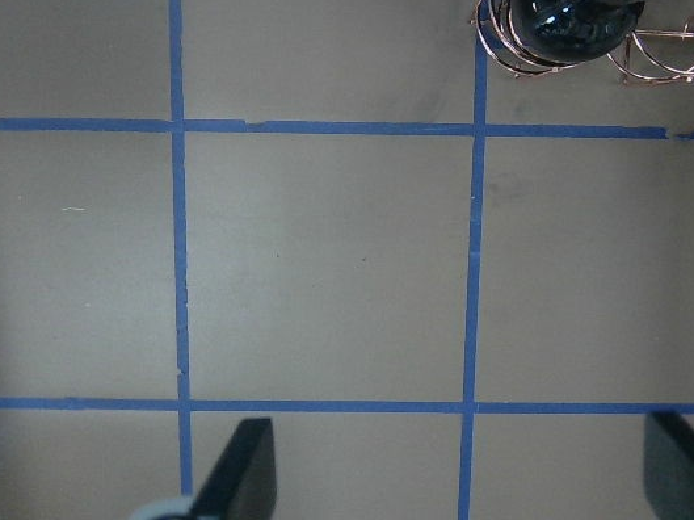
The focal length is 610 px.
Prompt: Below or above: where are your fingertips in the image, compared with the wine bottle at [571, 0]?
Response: Below.

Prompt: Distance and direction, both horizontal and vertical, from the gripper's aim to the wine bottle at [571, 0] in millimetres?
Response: Right: 68 millimetres, up: 146 millimetres.

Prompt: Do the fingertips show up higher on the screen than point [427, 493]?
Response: Yes.

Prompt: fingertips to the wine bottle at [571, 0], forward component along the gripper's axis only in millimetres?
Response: 155 millimetres.

